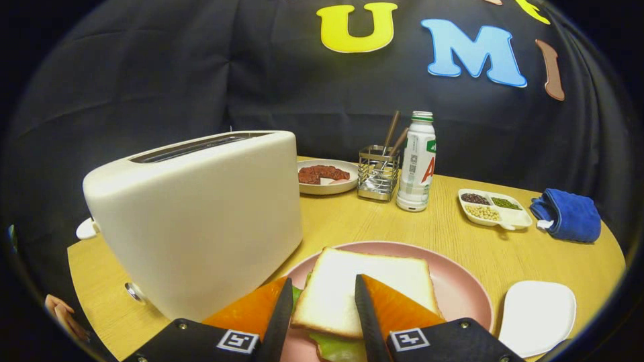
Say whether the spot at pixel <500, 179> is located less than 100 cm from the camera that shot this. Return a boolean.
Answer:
true
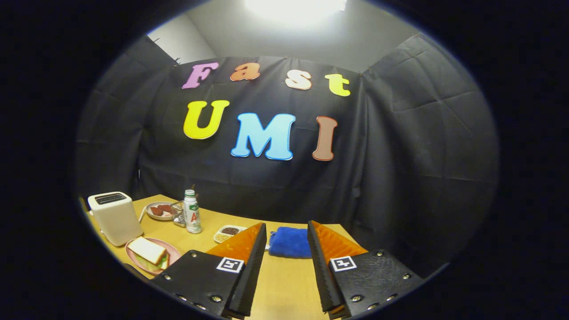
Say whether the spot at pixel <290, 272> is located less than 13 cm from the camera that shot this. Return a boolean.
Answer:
false
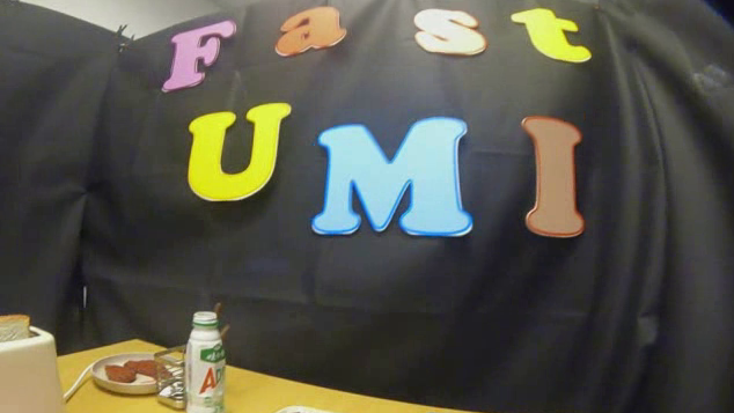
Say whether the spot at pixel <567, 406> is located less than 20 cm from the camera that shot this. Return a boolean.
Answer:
false
